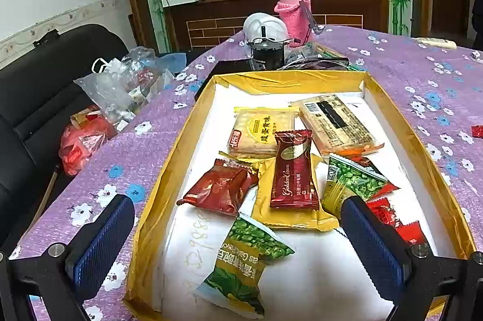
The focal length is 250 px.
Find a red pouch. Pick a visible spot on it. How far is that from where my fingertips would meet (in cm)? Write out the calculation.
Where the fingertips would meet: pixel (236, 189), depth: about 13.1 cm
Red pouch: pixel (221, 189), depth: about 18.7 cm
Ahead = object depth - fingertip depth = 18.7 - 13.1 = 5.6 cm
Right of the fingertips: about -1.2 cm
Down from the fingertips: about 1.5 cm
Straight-line distance = sqrt(ahead^2 + right^2 + down^2) = sqrt(5.6^2 + (-1.2)^2 + 1.5^2) = 5.9 cm
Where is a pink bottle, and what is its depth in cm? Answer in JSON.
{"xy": [292, 6], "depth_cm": 51.6}
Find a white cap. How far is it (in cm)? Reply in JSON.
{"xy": [278, 27], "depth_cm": 50.9}
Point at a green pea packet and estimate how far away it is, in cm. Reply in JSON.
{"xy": [245, 262], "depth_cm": 13.4}
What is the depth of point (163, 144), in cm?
29.5
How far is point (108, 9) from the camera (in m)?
1.447
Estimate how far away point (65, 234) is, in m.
0.185
